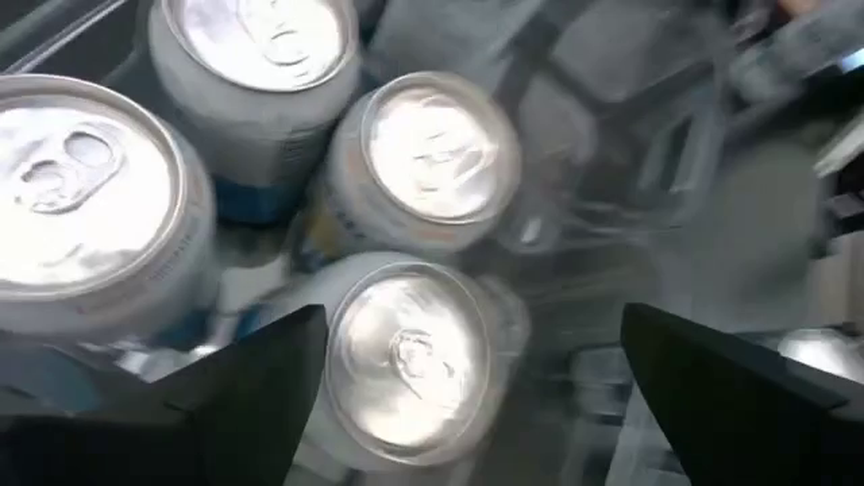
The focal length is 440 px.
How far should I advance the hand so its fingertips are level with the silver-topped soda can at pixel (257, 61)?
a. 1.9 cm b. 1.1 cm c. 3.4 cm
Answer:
c
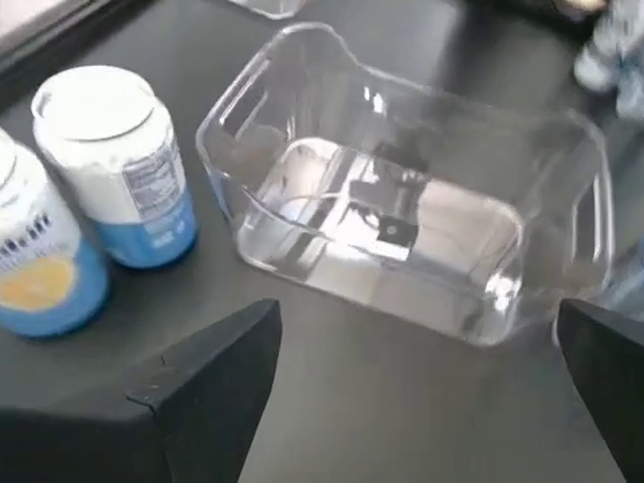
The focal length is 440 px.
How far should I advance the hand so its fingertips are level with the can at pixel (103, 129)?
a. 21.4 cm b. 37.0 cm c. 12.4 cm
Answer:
c
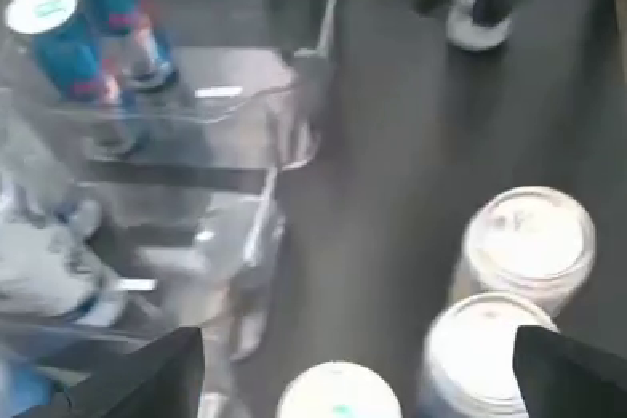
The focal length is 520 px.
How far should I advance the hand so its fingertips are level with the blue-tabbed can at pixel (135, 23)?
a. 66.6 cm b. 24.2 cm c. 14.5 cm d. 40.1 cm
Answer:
d
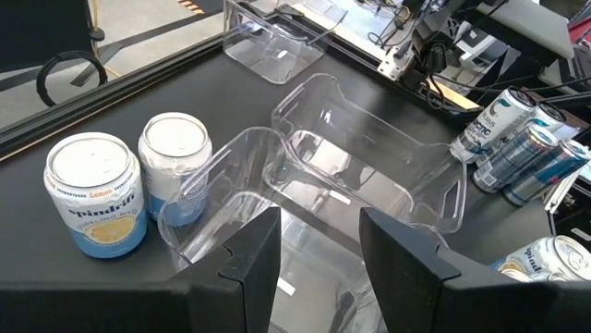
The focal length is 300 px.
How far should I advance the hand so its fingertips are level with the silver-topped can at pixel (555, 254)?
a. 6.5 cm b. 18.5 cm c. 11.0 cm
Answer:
b
